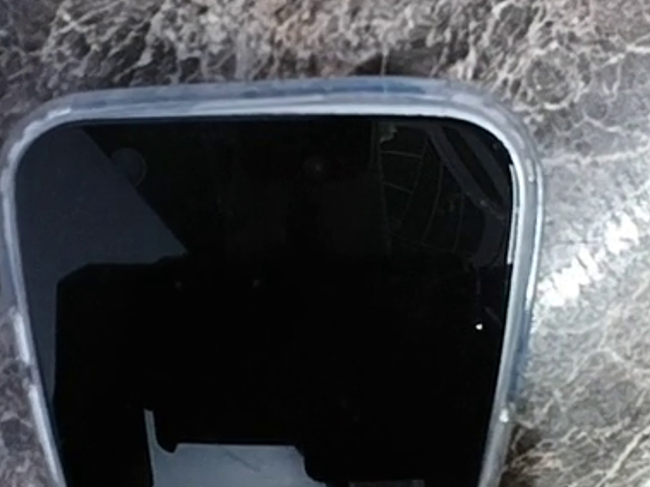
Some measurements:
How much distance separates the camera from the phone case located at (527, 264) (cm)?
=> ~8.2 centimeters.
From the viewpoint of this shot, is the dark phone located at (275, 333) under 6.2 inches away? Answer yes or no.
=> Yes.
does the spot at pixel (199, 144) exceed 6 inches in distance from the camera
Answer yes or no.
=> No.
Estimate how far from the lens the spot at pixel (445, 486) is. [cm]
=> ~9.4 centimeters.
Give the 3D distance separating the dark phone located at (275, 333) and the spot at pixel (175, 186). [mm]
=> ~26 millimeters.
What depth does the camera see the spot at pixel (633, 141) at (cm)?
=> ~8.7 centimeters.
